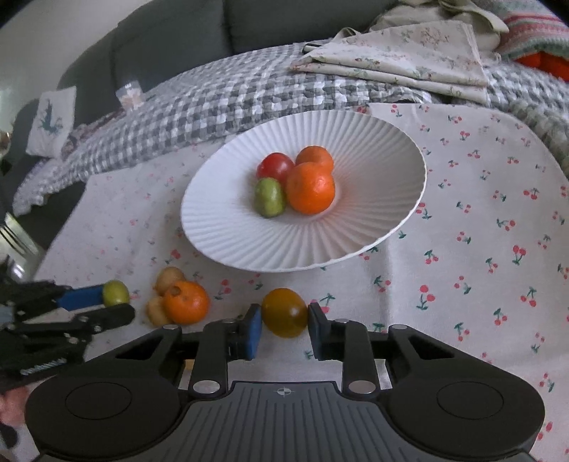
| the white ribbed plate located at (373, 142) distance from lens | 23 centimeters. |
| longest side of the green fruit located at (269, 197) | 3 centimeters. |
| farthest of the green fruit located at (269, 197) and the yellow-orange tomato located at (284, 311) | The green fruit. |
| the red tomato located at (274, 167) range from camera | 23 centimeters. |
